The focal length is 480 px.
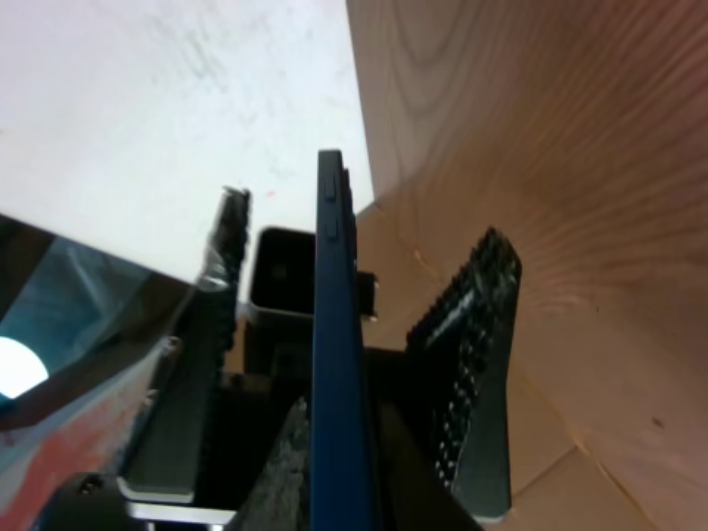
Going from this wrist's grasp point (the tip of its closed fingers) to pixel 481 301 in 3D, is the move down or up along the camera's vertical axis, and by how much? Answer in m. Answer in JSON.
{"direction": "up", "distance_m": 0.025}

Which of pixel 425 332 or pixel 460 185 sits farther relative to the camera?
pixel 460 185

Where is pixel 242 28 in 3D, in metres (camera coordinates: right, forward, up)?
(-0.093, 0.392, 0.198)

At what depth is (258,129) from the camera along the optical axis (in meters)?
0.526

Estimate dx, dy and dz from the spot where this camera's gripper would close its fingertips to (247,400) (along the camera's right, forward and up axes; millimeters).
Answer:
(-34, 77, -15)

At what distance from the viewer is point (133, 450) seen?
0.115 meters

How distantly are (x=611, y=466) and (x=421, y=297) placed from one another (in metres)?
0.432

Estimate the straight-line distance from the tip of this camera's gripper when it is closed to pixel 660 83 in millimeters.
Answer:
227

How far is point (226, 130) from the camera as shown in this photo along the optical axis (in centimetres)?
49.1

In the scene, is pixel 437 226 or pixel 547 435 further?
pixel 547 435

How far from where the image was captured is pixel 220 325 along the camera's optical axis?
0.356 ft

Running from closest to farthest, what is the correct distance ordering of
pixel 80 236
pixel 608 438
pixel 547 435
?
pixel 80 236, pixel 608 438, pixel 547 435

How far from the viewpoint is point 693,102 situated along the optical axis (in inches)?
8.50

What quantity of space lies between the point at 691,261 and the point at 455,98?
0.689 ft

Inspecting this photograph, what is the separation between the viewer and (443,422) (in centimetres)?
15.1

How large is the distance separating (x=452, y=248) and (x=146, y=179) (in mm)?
453

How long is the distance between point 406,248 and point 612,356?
1.779 ft

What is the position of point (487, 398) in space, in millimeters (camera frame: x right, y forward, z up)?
(35, 130, -36)

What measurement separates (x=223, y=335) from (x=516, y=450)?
93.7 centimetres

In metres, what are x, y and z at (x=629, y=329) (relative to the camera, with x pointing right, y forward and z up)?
(0.235, 0.420, -0.055)

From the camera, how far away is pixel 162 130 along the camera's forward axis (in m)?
0.430

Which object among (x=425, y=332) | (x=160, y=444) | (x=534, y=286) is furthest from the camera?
(x=534, y=286)

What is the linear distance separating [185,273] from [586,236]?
0.549m

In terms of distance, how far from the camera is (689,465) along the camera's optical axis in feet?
1.708

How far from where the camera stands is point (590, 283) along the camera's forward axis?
425 millimetres

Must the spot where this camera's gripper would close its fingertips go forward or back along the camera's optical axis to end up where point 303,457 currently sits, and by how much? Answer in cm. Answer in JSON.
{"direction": "back", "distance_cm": 2.2}
